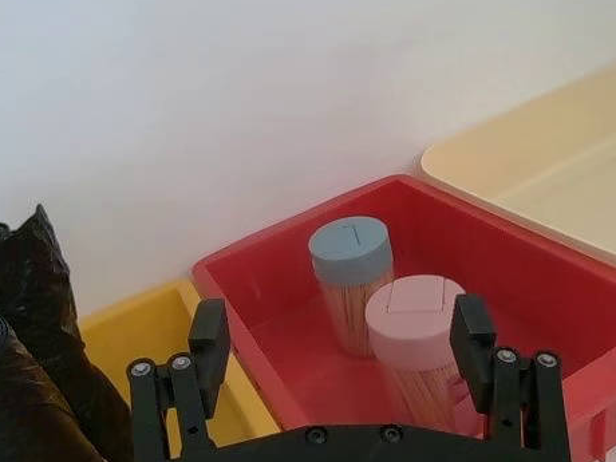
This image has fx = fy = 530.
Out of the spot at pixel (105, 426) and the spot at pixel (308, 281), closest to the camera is the spot at pixel (105, 426).
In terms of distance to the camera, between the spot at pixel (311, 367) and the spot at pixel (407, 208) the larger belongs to the spot at pixel (407, 208).
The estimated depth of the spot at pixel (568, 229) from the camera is 43.4 centimeters.
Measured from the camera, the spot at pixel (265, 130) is 38.3 centimeters away.
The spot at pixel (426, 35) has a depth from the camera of 41.9 centimeters.
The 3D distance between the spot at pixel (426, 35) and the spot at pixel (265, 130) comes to 15.2 centimeters.
